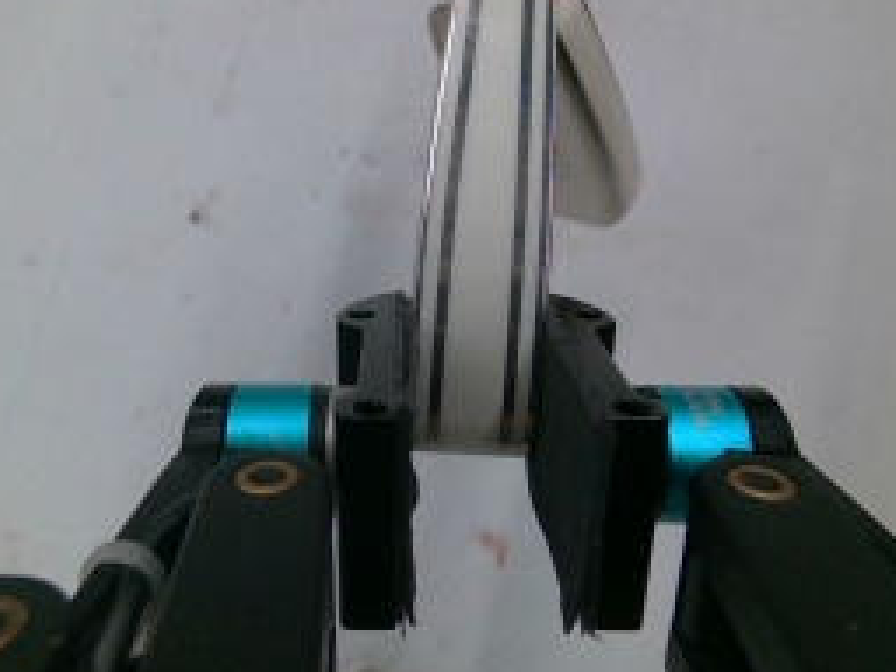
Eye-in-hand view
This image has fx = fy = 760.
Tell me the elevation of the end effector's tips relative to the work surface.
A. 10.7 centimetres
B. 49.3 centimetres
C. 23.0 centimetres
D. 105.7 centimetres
A
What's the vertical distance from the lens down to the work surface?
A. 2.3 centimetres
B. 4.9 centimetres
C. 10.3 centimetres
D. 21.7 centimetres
D
